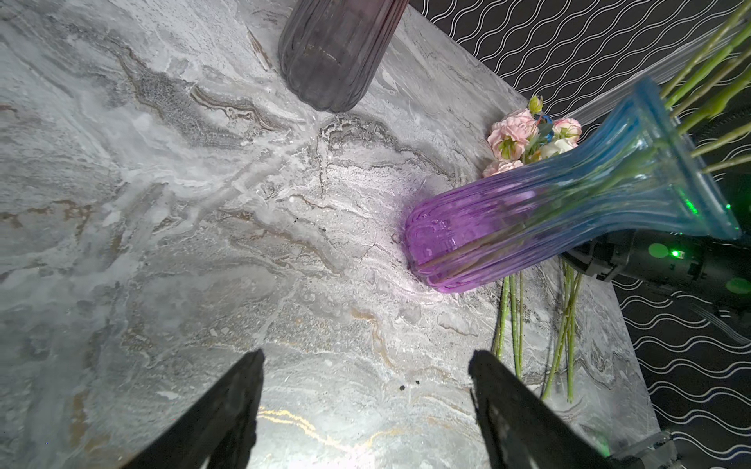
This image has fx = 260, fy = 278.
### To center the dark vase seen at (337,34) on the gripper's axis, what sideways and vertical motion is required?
Left 2.9 centimetres and up 12.2 centimetres.

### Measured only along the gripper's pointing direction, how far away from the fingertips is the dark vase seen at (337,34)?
21.9 centimetres.

